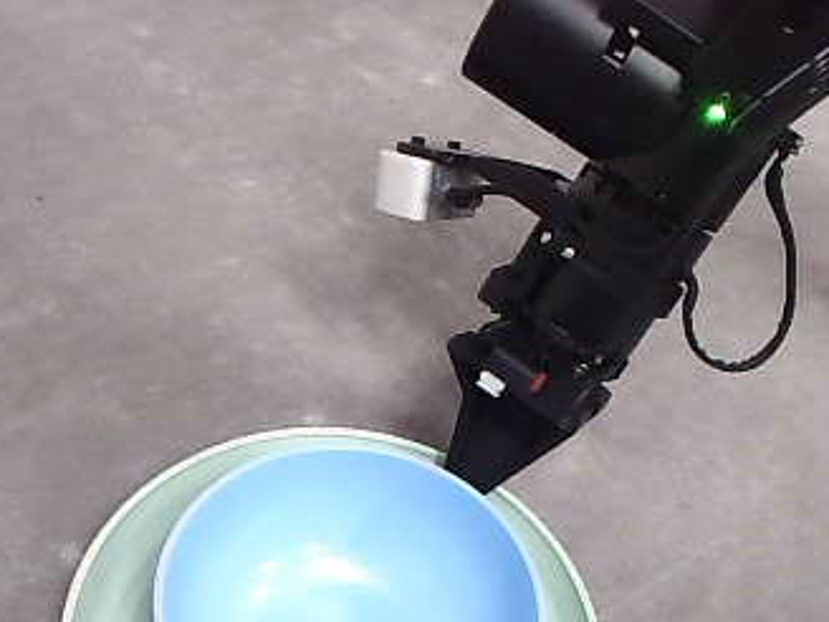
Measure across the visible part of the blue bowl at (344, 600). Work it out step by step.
True size ≈ 14.1 cm
Opposite edges: (155, 616), (539, 616)
Size in the image = 539 - 155 = 384 px
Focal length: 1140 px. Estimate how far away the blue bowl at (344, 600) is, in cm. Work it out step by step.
Depth = focal length * true size / size in the image = 1140 * 14.1 / 384 = 41.9 cm
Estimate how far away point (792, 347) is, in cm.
62.2
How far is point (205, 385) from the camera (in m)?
0.528
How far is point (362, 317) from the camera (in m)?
0.577
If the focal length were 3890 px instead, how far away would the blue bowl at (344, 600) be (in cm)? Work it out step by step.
Depth = focal length * true size / size in the image = 3890 * 14.1 / 384 = 142.8 cm
